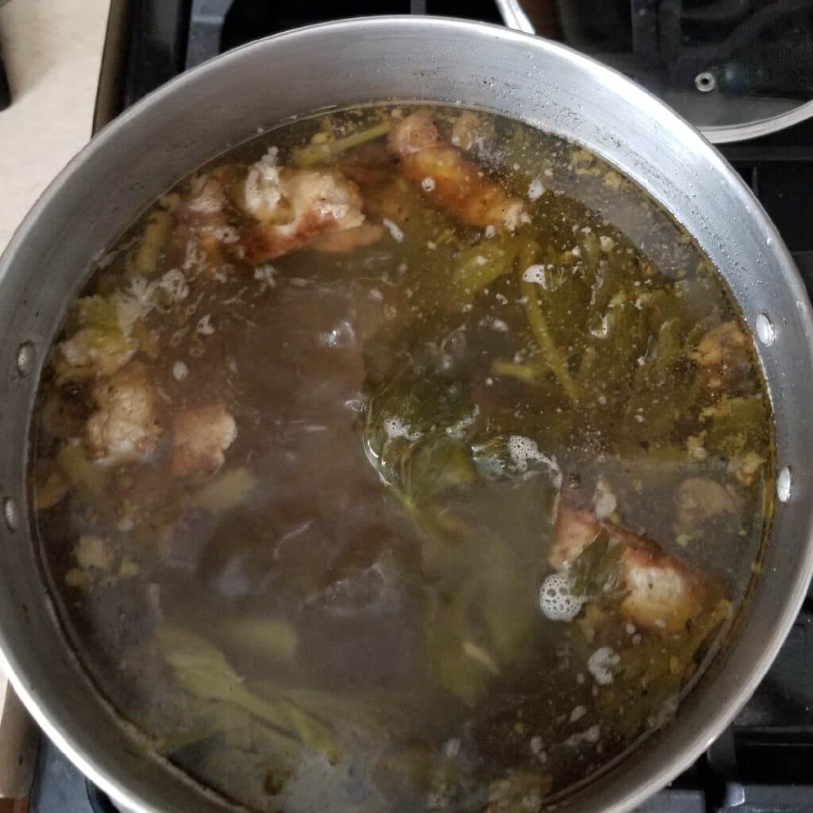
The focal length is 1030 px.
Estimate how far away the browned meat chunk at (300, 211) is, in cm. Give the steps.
Endpoints: (236, 204), (363, 204)
True span ≈ 5.4 cm
Span in pixels = 363 - 236 = 127 px
Depth = focal length · true span / span in pixels = 1030 · 5.4 / 127 = 43.8 cm
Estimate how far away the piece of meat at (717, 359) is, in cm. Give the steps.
Endpoints: (699, 368), (750, 337)
True span ≈ 2.5 cm
Span in pixels = √((750 - 699)² + (368 - 337)²) = 60 px
Depth = focal length · true span / span in pixels = 1030 · 2.5 / 60 = 42.9 cm
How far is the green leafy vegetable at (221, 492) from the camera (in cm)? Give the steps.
Endpoints: (196, 507), (248, 469)
True span ≈ 2.5 cm
Span in pixels = √((248 - 196)² + (507 - 469)²) = 64 px
Depth = focal length · true span / span in pixels = 1030 · 2.5 / 64 = 40.2 cm
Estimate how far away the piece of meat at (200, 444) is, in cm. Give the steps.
Endpoints: (205, 404), (204, 472)
True span ≈ 2.7 cm
Span in pixels = √((205 - 204)² + (472 - 404)²) = 68 px
Depth = focal length · true span / span in pixels = 1030 · 2.7 / 68 = 40.9 cm
